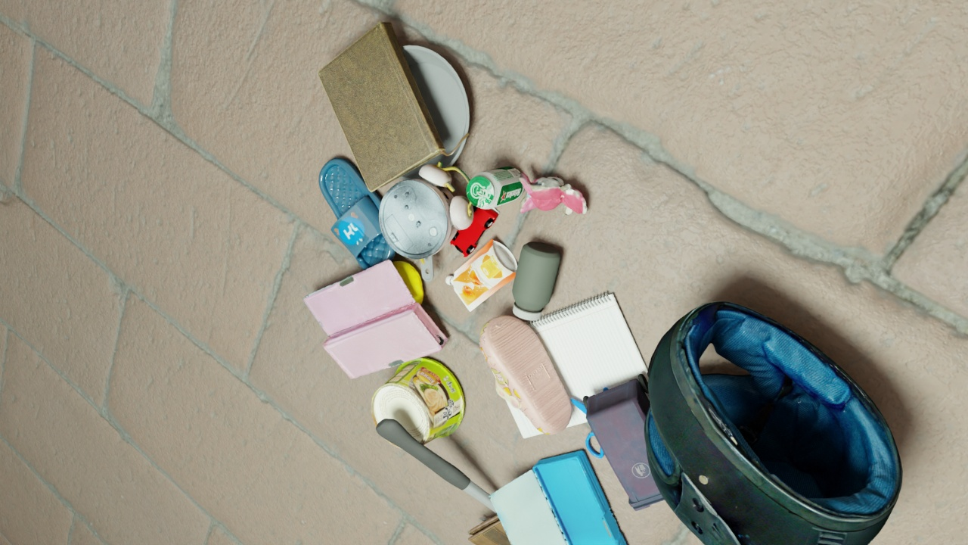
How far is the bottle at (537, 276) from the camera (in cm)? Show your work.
Edges: (544, 242), (525, 320)
Real size ≈ 11.9 cm
Size in the image = √((544 − 525)² + (320 − 242)²) = 80 px
Focal length ≈ 690 px
Distance = focal length × real size ÷ size in the image = 690 × 11.9 ÷ 80 = 102.6 cm
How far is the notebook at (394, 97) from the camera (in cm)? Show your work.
Edges: (348, 46), (416, 169)
Real size ≈ 21.0 cm
Size in the image = √((416 − 348)² + (169 − 46)²) = 141 px
Distance = focal length × real size ÷ size in the image = 690 × 21.0 ÷ 141 = 102.8 cm
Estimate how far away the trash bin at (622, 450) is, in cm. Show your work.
Edges: (614, 385), (640, 509)
Real size ≈ 17.8 cm
Size in the image = √((640 − 614)² + (509 − 385)²) = 127 px
Distance = focal length × real size ÷ size in the image = 690 × 17.8 ÷ 127 = 96.7 cm
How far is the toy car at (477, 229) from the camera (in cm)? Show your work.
Edges: (497, 210), (463, 256)
Real size ≈ 8.7 cm
Size in the image = √((497 − 463)² + (256 − 210)²) = 57 px
Distance = focal length × real size ÷ size in the image = 690 × 8.7 ÷ 57 = 105.3 cm
